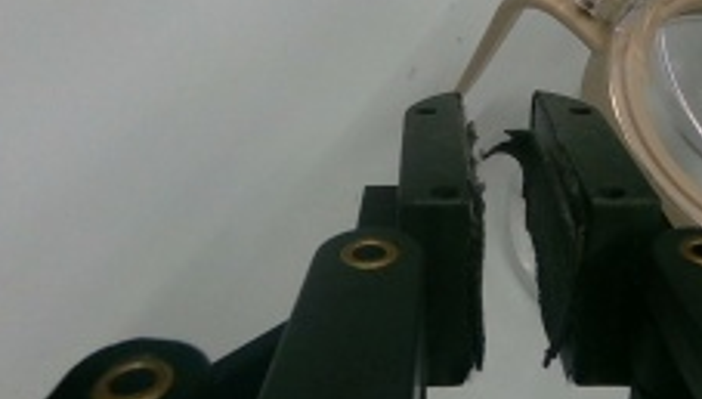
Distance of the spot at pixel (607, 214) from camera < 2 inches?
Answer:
no
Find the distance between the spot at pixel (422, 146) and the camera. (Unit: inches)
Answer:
3.9 inches
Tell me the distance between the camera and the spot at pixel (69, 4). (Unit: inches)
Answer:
9.9 inches
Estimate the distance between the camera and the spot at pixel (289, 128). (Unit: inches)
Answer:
9.4 inches
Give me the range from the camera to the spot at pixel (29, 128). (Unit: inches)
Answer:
9.1 inches
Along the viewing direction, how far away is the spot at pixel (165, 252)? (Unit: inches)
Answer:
8.6 inches
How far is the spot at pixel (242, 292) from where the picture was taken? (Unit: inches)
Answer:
8.5 inches
